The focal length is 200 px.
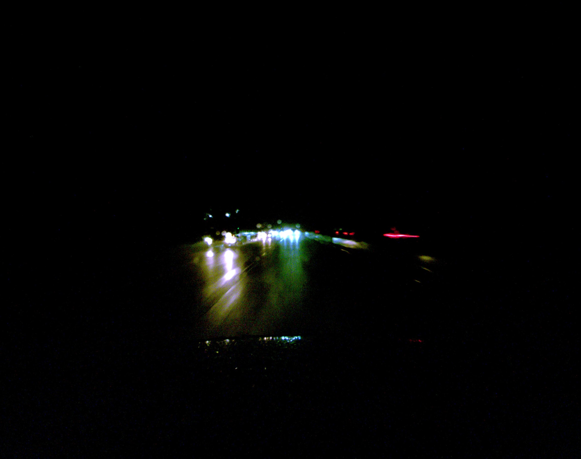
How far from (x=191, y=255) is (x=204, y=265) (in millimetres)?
6000

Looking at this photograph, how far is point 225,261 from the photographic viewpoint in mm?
11554

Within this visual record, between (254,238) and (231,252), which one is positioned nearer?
(231,252)

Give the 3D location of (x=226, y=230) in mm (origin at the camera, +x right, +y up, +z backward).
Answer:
(-6587, 94, -20618)

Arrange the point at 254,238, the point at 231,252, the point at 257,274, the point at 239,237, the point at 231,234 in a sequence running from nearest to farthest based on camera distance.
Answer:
1. the point at 257,274
2. the point at 231,252
3. the point at 231,234
4. the point at 239,237
5. the point at 254,238

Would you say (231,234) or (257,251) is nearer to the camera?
(257,251)

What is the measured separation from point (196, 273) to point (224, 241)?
1257cm

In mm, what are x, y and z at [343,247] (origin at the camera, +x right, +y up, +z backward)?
(3583, -1087, -14011)

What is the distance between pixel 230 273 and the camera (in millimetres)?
8366

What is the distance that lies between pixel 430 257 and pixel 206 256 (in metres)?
13.2

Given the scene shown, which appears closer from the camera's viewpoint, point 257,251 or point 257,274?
point 257,274

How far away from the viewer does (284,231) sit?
79.6 metres

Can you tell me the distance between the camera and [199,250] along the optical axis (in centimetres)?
1882

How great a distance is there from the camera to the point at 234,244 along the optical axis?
2190 centimetres

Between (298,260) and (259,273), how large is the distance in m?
3.26

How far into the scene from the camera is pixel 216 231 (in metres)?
20.6

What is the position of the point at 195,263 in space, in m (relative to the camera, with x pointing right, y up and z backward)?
(-5.33, -1.75, -11.34)

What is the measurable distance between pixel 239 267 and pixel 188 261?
441cm

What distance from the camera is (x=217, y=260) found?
11.9 metres

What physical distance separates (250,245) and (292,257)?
12913mm

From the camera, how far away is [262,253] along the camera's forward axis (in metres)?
14.8

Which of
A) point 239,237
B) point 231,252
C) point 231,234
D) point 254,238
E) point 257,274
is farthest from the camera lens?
point 254,238

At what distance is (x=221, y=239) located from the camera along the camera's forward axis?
20611mm
